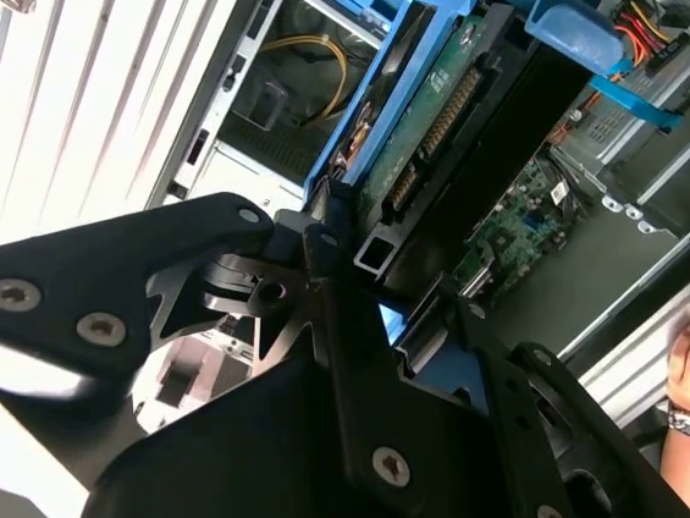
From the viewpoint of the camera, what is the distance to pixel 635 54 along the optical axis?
0.335 meters

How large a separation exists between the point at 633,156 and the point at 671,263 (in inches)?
6.67

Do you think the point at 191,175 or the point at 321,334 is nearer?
the point at 321,334

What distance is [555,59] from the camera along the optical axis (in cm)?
10.7

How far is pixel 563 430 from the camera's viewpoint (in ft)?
0.339

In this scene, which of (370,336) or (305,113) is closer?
(370,336)

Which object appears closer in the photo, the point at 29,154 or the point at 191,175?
the point at 191,175

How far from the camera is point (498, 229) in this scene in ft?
1.646

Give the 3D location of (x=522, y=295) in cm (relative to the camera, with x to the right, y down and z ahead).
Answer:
(18.8, 3.8, 51.3)

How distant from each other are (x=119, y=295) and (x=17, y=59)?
0.517 meters

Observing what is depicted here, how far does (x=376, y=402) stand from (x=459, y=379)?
0.034m

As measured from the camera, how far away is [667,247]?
1.143 feet

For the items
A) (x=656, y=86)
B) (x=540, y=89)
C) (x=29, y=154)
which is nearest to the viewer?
(x=540, y=89)

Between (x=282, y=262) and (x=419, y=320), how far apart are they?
0.042m

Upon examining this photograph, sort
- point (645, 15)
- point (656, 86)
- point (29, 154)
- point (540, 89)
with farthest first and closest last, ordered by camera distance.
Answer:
point (29, 154) → point (656, 86) → point (645, 15) → point (540, 89)

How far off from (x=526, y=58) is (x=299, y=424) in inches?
3.62

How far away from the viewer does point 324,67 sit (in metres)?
0.442

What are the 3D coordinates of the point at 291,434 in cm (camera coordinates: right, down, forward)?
(-0.8, 2.5, 7.0)

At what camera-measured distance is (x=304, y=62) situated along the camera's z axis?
442mm

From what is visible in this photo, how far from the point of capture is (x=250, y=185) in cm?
34.1

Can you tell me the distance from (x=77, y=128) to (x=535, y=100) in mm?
505

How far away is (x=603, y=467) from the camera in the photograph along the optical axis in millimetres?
94

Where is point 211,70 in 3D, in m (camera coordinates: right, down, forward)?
(-0.081, -0.115, 0.292)
